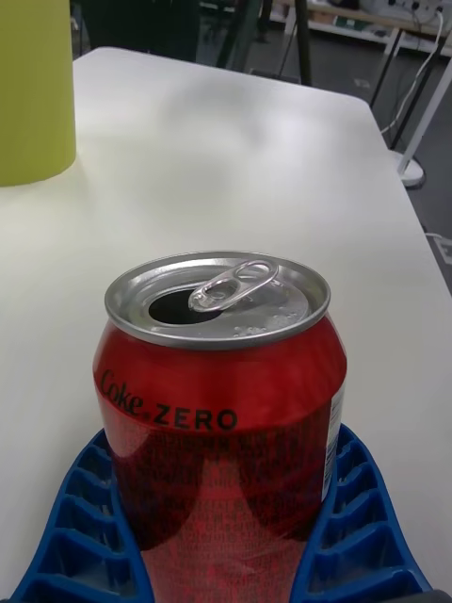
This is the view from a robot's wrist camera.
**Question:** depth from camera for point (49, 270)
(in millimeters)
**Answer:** It's 315 millimeters away.

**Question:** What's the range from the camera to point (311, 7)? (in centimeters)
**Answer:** About 211.8 centimeters.

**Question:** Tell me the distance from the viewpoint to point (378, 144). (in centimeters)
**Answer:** Point (378, 144) sits about 64.0 centimeters away.

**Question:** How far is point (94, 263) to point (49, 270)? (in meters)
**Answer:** ~0.038 meters

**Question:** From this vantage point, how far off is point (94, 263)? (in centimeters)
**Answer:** Roughly 32.9 centimeters from the viewpoint.

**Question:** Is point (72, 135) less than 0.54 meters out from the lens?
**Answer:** Yes.

